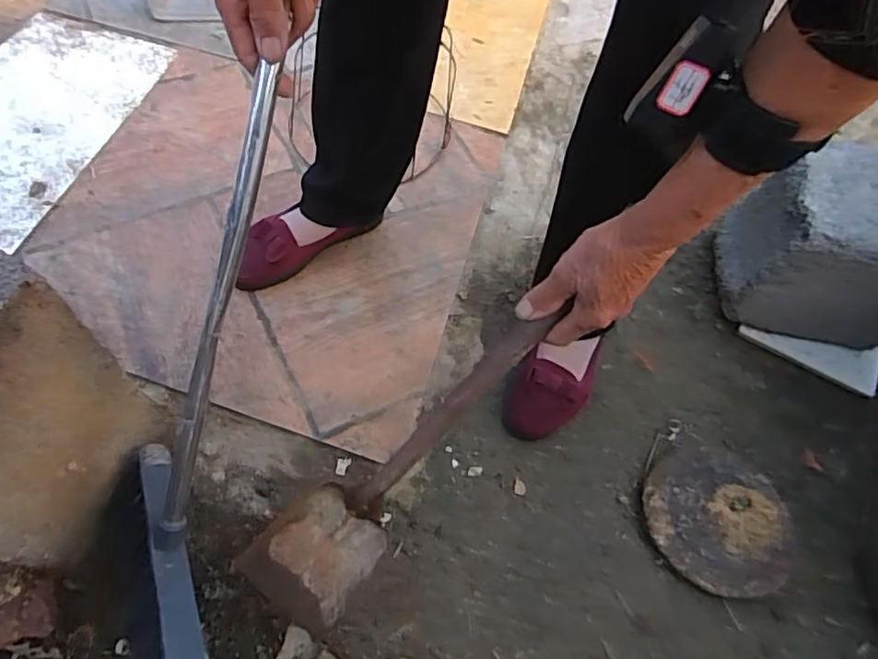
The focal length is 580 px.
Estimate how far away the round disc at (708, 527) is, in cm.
71.9
